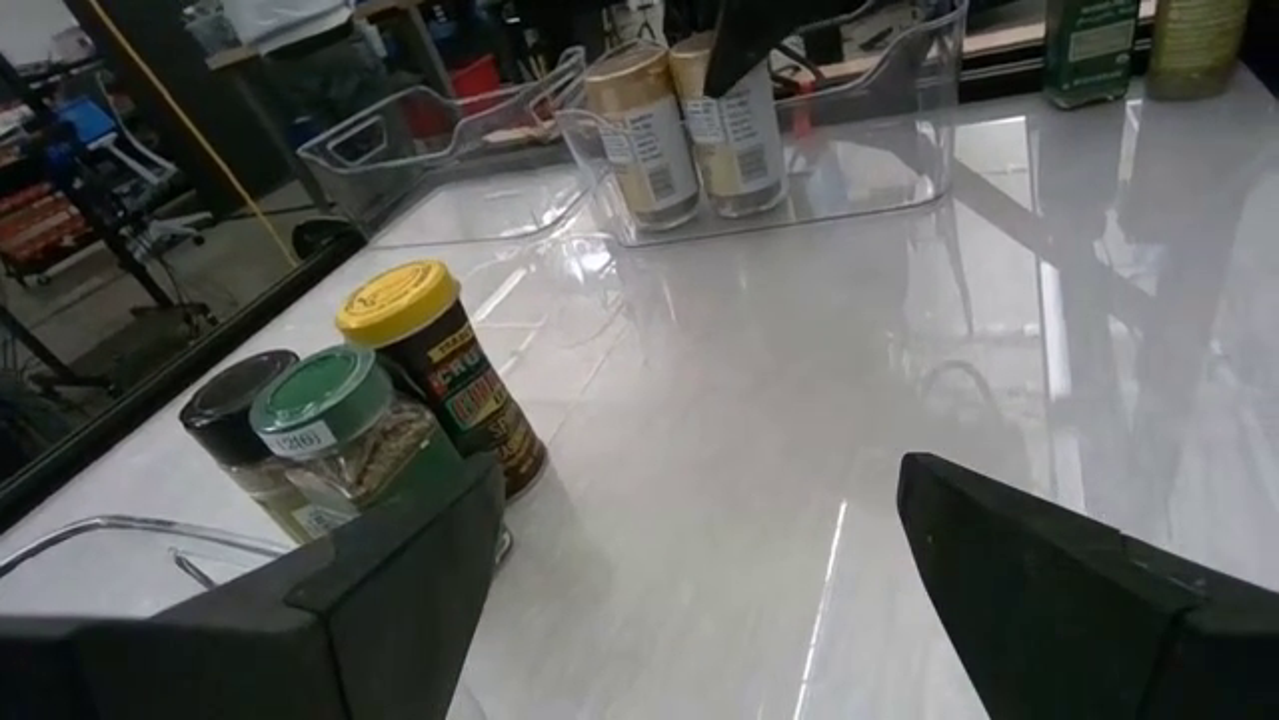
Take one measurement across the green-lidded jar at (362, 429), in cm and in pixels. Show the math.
Actual size ≈ 4.6 cm
Edges: (291, 481), (406, 398)
Size in the image = √((406 − 291)² + (481 − 398)²) = 142 px
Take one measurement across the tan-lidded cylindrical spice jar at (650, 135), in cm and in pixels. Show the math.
Actual size ≈ 5.4 cm
Edges: (604, 146), (681, 128)
Size in the image = √((681 − 604)² + (146 − 128)²) = 79 px
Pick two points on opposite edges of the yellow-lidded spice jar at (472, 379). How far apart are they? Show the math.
Actual size ≈ 11.4 cm
Edges: (372, 279), (547, 454)
Size in the image = √((547 − 372)² + (454 − 279)²) = 247 px
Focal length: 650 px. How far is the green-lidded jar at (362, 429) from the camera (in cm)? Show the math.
Distance from the camera = focal length × actual size / size in the image = 650 × 4.6 / 142 = 21.1 cm
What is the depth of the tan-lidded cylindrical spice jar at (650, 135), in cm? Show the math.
Distance from the camera = focal length × actual size / size in the image = 650 × 5.4 / 79 = 44.4 cm
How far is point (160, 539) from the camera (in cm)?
35.9
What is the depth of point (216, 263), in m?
3.498
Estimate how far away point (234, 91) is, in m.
3.425
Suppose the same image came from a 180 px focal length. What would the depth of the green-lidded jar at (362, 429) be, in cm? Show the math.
Distance from the camera = focal length × actual size / size in the image = 180 × 4.6 / 142 = 5.8 cm
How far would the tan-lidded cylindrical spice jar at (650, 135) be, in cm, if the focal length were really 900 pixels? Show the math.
Distance from the camera = focal length × actual size / size in the image = 900 × 5.4 / 79 = 61.5 cm
